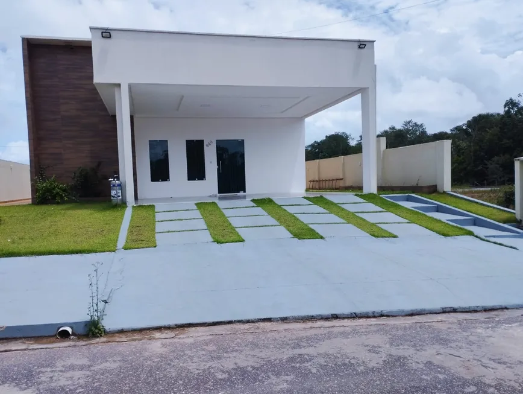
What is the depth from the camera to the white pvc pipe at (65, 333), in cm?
504.3
